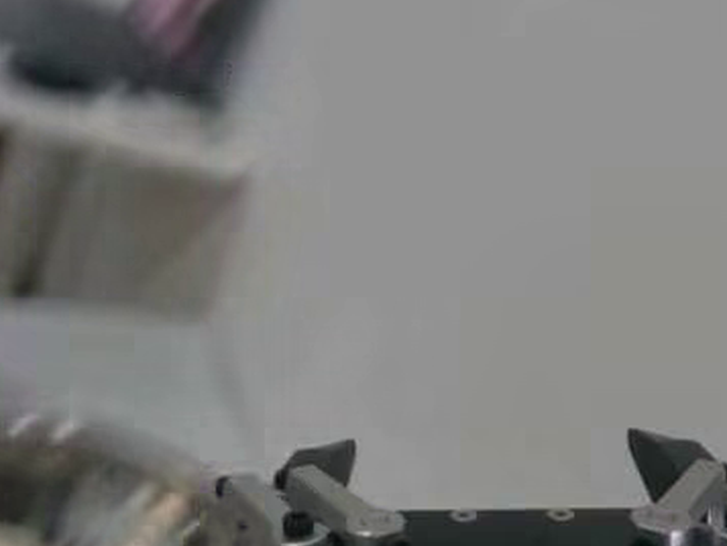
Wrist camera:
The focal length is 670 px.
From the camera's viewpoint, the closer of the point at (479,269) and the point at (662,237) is the point at (662,237).
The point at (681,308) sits 41.0 centimeters from the camera.
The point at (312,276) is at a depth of 77.8 centimeters.
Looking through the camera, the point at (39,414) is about 73.9 centimeters away.
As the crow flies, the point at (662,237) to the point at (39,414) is 63.7 centimeters.
